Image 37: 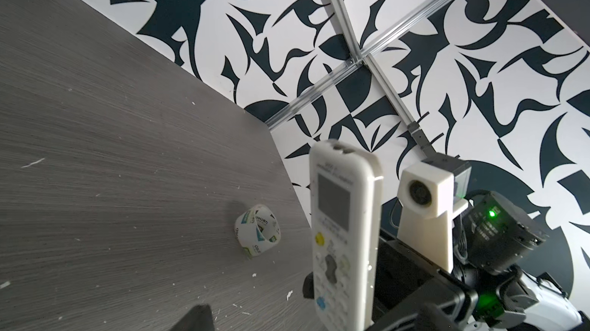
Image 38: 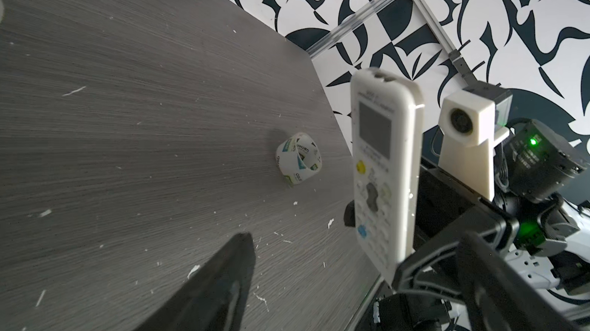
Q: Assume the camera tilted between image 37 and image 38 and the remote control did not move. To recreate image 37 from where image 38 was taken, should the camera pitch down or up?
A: up
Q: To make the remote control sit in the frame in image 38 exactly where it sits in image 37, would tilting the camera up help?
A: yes
